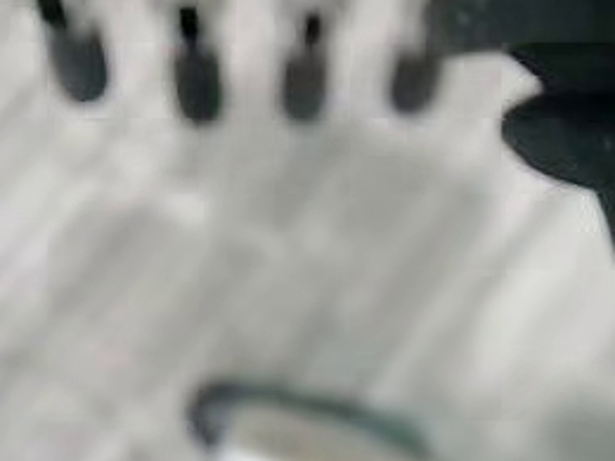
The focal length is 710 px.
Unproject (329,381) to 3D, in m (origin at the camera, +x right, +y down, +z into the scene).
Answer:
(0.015, 0.113, 0.530)

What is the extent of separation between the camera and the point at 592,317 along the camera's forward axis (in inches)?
22.42

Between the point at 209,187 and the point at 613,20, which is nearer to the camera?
the point at 613,20

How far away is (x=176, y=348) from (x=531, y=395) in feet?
0.870

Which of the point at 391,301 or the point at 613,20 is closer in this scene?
the point at 613,20

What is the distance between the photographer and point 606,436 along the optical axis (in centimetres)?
55.9

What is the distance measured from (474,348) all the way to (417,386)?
5.2 cm

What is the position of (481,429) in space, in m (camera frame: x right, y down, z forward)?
(0.125, 0.147, 0.544)

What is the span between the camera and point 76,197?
1.703 ft

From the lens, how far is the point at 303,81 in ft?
0.555

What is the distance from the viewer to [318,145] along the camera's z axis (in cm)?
55.4

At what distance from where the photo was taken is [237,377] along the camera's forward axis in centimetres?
51.9

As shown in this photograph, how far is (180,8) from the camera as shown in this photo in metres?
0.143

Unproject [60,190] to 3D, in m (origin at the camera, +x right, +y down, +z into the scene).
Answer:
(-0.185, -0.030, 0.518)

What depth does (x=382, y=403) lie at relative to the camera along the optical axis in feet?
1.755

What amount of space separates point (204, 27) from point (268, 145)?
15.65 inches

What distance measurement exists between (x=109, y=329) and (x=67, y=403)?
0.198ft

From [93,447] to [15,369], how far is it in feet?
0.262

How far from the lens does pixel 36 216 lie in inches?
20.15

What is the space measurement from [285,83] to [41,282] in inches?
15.43

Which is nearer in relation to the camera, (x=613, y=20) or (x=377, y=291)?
(x=613, y=20)
